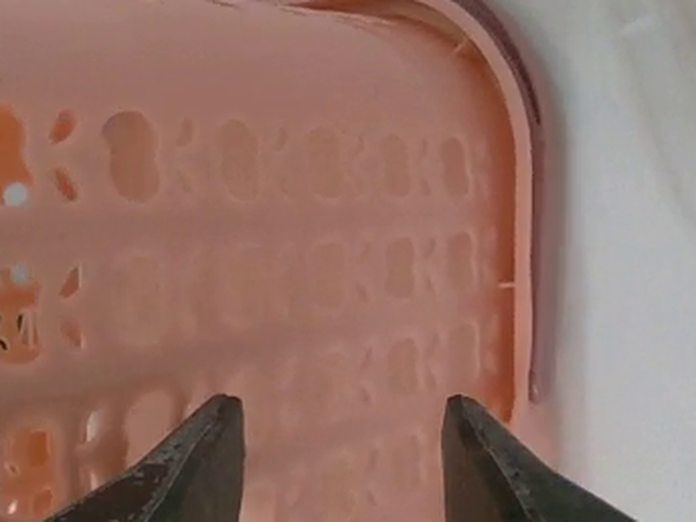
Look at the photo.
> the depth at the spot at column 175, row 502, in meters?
0.095 meters
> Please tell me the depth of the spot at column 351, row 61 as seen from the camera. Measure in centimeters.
19.2 centimeters
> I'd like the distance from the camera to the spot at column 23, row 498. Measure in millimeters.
128 millimeters
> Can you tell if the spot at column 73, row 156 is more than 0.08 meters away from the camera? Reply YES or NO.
YES
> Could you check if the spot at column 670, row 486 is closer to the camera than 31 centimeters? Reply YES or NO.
YES
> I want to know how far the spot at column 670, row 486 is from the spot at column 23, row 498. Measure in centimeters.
15.7 centimeters
